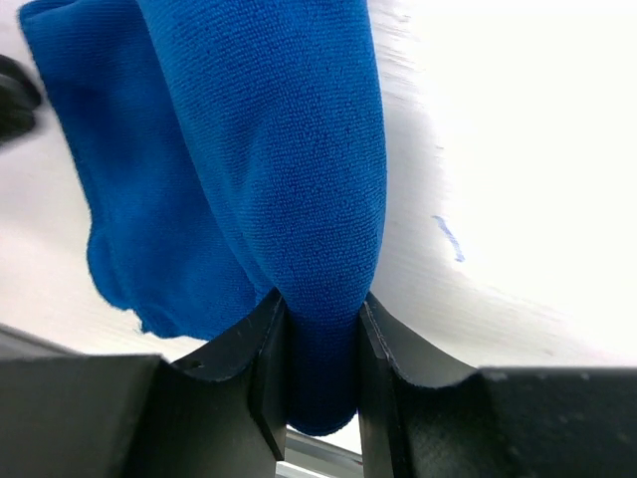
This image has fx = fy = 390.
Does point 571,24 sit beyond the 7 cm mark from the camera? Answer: yes
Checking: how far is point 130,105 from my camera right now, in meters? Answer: 0.154 m
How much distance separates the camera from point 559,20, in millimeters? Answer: 138 mm
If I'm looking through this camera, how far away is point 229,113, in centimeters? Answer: 10.6 cm
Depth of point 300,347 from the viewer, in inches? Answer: 4.7 in
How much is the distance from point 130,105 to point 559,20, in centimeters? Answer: 16.4 cm
